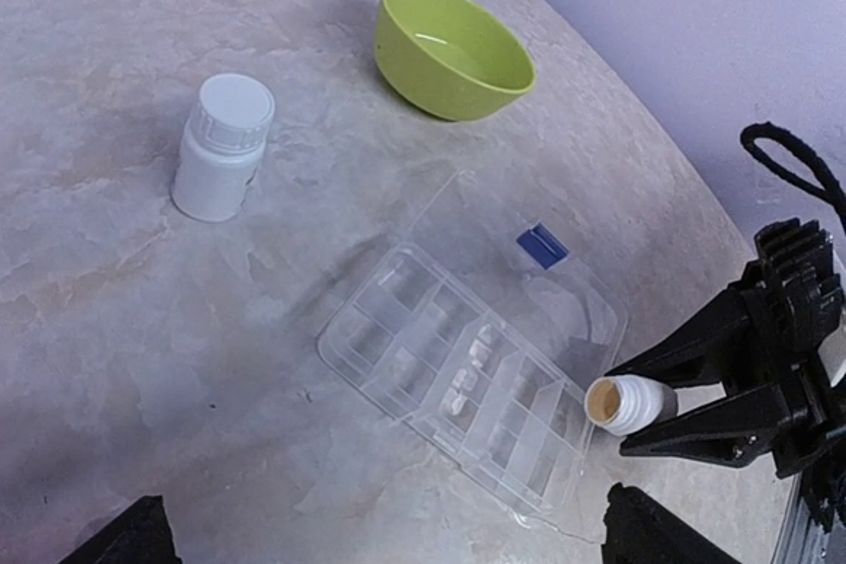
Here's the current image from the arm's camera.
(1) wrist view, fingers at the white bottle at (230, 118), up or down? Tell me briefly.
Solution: Needs to go up.
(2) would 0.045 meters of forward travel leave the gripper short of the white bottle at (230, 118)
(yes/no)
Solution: yes
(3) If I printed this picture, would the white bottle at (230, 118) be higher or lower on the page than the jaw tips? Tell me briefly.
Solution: The white bottle at (230, 118) is higher in the picture.
